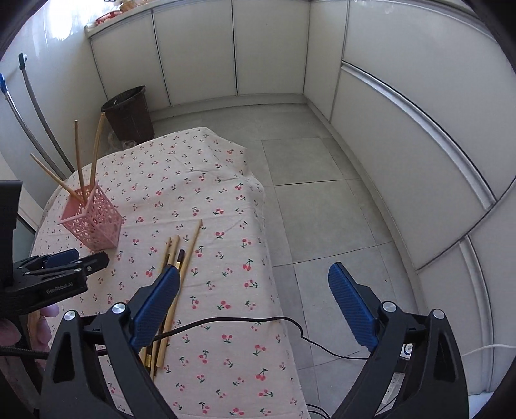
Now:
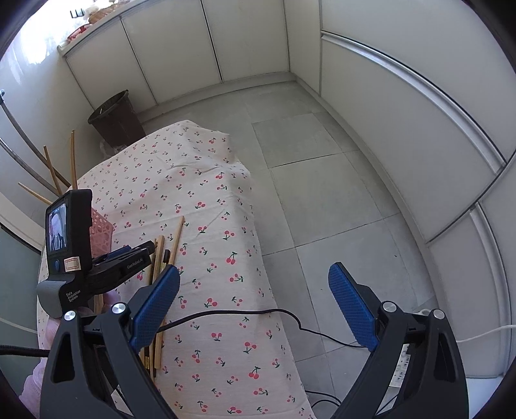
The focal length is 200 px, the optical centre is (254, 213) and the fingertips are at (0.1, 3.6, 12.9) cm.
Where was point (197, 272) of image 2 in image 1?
[212, 275]
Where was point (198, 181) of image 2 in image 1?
[217, 189]
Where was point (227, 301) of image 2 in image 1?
[240, 305]
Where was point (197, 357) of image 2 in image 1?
[205, 358]
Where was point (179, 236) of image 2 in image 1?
[195, 238]
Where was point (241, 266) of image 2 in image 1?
[256, 273]
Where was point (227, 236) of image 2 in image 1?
[245, 244]
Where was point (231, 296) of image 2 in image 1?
[245, 300]
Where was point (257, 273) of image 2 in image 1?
[269, 281]
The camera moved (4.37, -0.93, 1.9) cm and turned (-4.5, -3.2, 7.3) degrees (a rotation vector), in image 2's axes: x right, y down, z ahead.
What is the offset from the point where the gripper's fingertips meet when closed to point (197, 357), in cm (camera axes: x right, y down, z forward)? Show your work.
Match in image 1: (205, 358)
Lens distortion: too large to triangulate
Depth ≈ 19.4 cm
Right of the camera ≈ -7.1 cm
Down from the camera ≈ 18.2 cm
From the fingertips = (right, down, depth) - fingertips = (-7.1, 18.2, 19.4) - (0.1, 3.6, 12.9) = (-7.2, 14.6, 6.5) cm
If I closed now, would that point be between the fingertips? no
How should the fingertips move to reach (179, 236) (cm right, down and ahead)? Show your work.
Match in image 1: (195, 238)
Lens distortion: too large to triangulate
Depth ≈ 28.6 cm
Right of the camera ≈ -11.4 cm
Down from the camera ≈ 3.6 cm
From the fingertips = (right, down, depth) - fingertips = (-11.4, 3.6, 28.6) - (0.1, 3.6, 12.9) = (-11.5, 0.0, 15.7) cm
If I closed now, would that point be between the fingertips? no
